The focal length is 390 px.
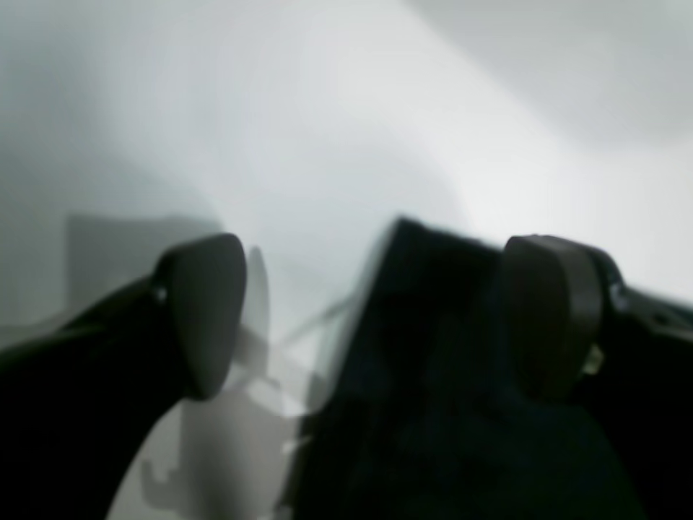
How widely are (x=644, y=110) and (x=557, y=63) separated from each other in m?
0.03

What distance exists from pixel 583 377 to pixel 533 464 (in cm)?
7.9

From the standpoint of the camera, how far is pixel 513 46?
0.421 ft

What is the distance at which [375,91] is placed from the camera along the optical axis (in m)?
0.13

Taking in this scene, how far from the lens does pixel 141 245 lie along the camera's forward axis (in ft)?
0.46

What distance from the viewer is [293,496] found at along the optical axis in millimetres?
138

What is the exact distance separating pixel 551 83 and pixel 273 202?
0.10m

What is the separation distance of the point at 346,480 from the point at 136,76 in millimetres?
155

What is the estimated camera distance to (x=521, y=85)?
0.13m

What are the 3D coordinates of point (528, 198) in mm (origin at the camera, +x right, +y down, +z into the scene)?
(62, -21, 129)

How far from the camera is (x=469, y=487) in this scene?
0.436 feet

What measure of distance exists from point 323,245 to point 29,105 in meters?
0.11

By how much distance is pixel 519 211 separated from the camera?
0.423 ft

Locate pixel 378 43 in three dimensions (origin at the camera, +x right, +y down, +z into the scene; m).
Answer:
(0.011, -0.072, 0.131)

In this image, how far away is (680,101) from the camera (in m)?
0.12

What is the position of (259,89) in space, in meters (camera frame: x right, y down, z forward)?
(-0.029, -0.057, 0.135)

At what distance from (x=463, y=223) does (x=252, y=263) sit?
0.07m

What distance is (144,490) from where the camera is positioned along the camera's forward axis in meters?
0.14
